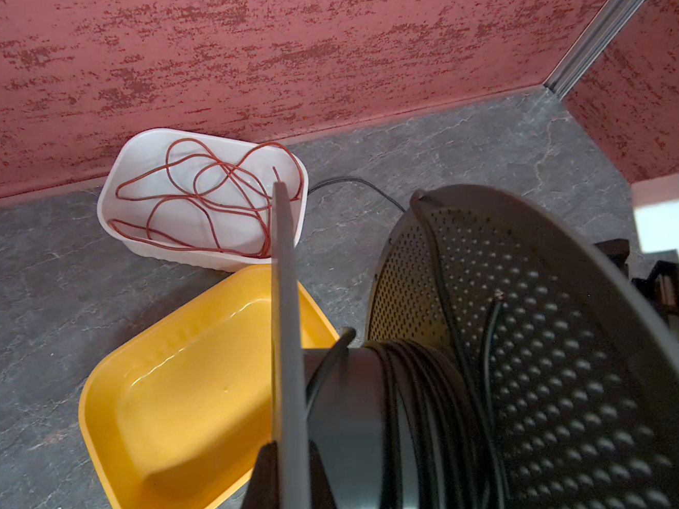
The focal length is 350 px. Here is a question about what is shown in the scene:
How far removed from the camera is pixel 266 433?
363 millimetres

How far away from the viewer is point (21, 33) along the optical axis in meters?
0.304

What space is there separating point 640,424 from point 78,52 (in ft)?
1.604

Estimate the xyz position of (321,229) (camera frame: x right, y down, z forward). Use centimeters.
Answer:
(-2.8, -3.2, 49.5)

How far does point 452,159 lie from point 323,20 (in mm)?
288

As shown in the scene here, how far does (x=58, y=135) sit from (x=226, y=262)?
27.8 centimetres

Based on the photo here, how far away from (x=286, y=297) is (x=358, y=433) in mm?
51

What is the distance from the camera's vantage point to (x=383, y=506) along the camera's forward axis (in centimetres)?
10.1

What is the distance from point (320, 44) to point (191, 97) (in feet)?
0.600

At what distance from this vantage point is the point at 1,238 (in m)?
0.394

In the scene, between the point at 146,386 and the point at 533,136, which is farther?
the point at 533,136

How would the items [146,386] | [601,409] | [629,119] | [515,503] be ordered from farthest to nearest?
[629,119], [146,386], [515,503], [601,409]

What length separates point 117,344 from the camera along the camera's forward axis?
37.1 centimetres

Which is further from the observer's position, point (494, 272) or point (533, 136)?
point (533, 136)

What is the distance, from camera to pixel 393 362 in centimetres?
12.9

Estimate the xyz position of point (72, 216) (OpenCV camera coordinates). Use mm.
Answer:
(-366, -49, 427)

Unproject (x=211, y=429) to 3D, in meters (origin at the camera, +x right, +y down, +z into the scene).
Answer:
(-0.139, 0.176, 0.352)

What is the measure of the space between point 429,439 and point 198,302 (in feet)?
0.985

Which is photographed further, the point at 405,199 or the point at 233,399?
the point at 405,199

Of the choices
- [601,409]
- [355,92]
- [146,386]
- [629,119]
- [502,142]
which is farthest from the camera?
[629,119]

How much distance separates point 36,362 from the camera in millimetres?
343

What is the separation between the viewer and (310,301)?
37.5 centimetres

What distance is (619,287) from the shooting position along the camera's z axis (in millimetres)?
77
